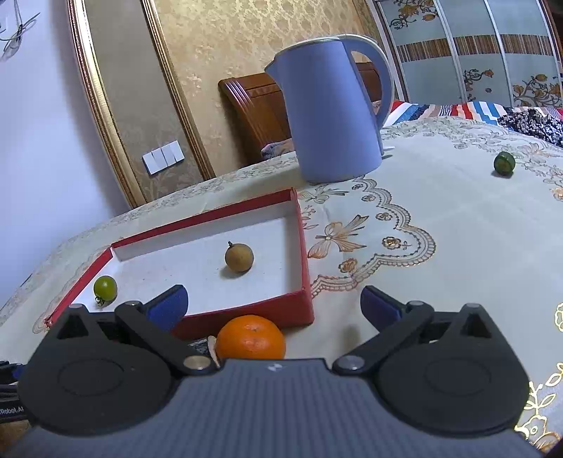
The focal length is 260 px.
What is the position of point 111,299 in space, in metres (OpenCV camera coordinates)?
(-0.212, 0.101, 0.287)

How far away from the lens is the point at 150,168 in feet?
3.285

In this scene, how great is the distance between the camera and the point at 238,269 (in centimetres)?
25.8

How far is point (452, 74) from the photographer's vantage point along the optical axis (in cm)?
231.0

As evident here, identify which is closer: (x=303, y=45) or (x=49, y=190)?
(x=303, y=45)

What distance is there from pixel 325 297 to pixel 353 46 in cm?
39.4

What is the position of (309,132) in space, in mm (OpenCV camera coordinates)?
(58, -146, 402)

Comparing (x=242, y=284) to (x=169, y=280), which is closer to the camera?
(x=242, y=284)

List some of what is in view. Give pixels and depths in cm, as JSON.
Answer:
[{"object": "orange", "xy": [251, 337], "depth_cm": 14.4}]

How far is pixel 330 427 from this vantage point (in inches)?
1.46

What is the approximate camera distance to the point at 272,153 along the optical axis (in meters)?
1.212

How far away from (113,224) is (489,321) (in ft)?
2.675

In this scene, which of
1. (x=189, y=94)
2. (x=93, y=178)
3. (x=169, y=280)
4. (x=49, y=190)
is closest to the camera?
(x=169, y=280)

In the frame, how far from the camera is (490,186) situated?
0.790 ft

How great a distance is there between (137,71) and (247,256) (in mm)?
1097

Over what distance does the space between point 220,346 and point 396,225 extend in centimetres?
20.1

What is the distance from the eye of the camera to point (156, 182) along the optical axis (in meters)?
1.034

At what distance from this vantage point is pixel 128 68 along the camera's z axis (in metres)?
0.860
